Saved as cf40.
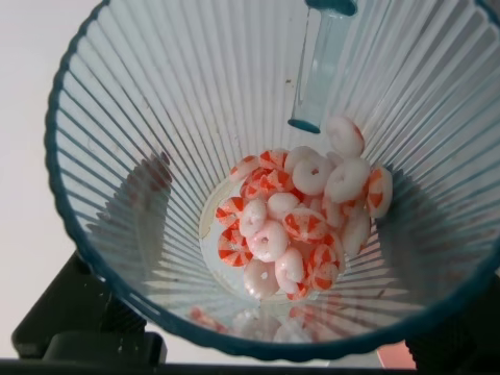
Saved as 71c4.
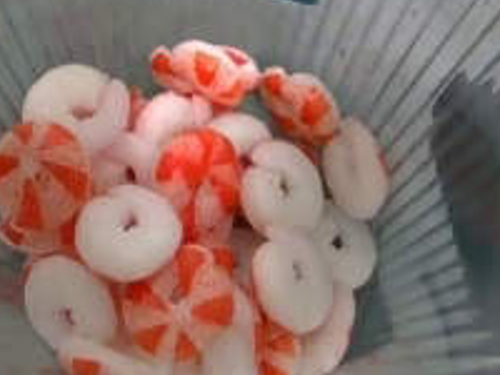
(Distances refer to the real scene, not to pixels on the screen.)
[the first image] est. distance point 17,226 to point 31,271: 0.054 m
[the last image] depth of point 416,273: 0.131 m
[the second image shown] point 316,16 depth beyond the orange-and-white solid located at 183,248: 0.021 m
